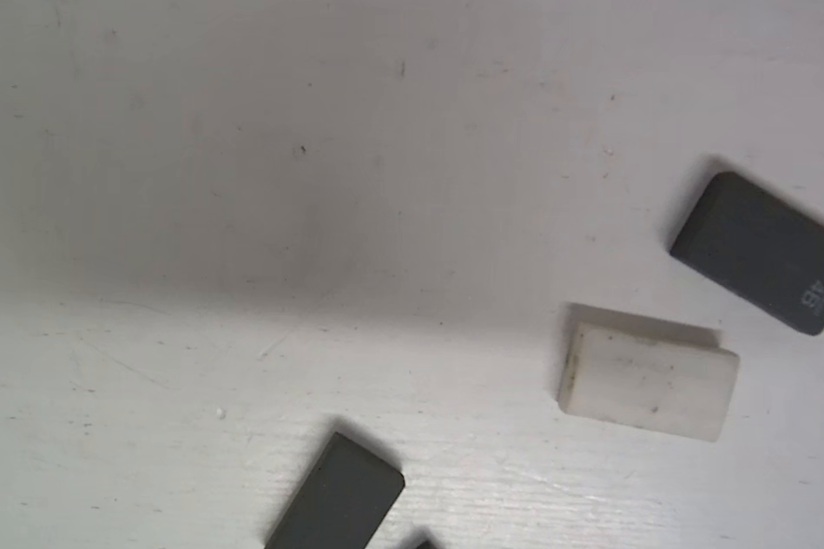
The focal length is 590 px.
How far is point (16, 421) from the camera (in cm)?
18.1
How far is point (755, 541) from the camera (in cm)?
18.1
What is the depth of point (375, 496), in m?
0.172
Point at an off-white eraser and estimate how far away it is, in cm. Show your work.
Position in the image: (645, 383)
Edge pixels: (566, 366), (730, 398)
Apparent size = √((730 - 566)² + (398 - 366)²) = 167 px
Real size ≈ 4.6 cm
Depth = focal length · real size / apparent size = 590 · 4.6 / 167 = 16.3 cm
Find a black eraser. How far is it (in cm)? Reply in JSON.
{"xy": [749, 241], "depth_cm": 15.9}
